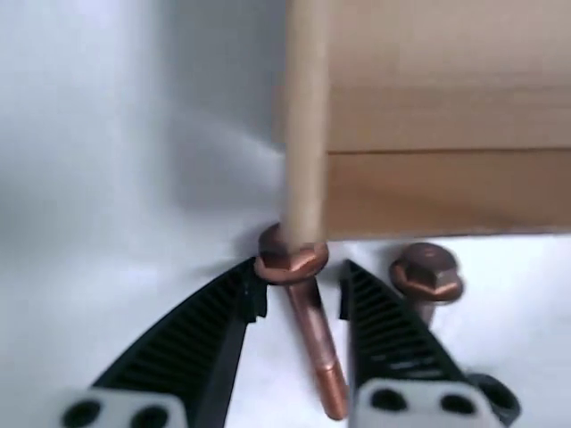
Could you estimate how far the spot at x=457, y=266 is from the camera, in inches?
4.6 in
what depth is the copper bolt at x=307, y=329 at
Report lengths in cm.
12.5 cm
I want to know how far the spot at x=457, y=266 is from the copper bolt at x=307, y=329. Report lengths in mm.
48 mm
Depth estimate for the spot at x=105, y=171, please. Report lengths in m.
0.115 m
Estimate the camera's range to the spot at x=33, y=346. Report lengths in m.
0.137 m
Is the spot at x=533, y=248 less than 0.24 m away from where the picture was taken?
yes
